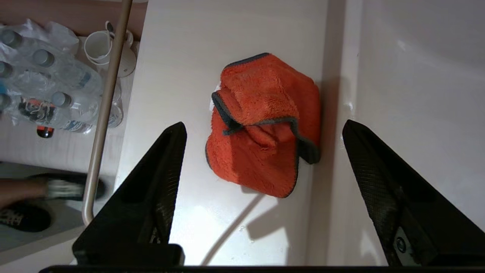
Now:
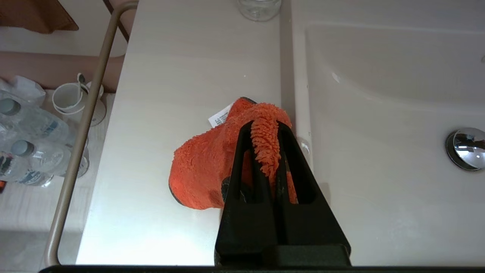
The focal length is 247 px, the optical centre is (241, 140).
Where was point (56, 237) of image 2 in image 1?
[91, 196]
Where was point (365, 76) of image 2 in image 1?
[433, 35]
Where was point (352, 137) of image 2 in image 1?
[402, 112]
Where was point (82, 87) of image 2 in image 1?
[111, 35]
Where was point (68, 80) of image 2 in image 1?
[98, 28]
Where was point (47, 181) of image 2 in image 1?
[88, 129]
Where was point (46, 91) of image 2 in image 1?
[79, 39]
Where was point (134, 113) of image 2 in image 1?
[158, 76]
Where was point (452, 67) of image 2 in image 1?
out of view
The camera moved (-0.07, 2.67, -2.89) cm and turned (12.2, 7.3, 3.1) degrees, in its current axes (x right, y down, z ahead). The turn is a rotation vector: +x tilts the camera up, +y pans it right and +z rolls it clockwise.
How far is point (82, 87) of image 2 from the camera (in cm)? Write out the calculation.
Same point in image 1: (111, 35)
Lens distortion: small
With the camera's turn undone = (111, 35) rotated by (-12.2, -7.3, -3.1) degrees = (73, 95)
Shift in x = 73 − 82 = -9 px, too small to triangulate
Depth by eye ≈ 66.9 cm
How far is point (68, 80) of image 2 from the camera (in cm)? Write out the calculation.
Same point in image 1: (98, 28)
Lens distortion: small
With the camera's turn undone = (98, 28) rotated by (-12.2, -7.3, -3.1) degrees = (60, 89)
Shift in y = 89 − 80 = 9 px, too small to triangulate
Depth by eye ≈ 72.5 cm
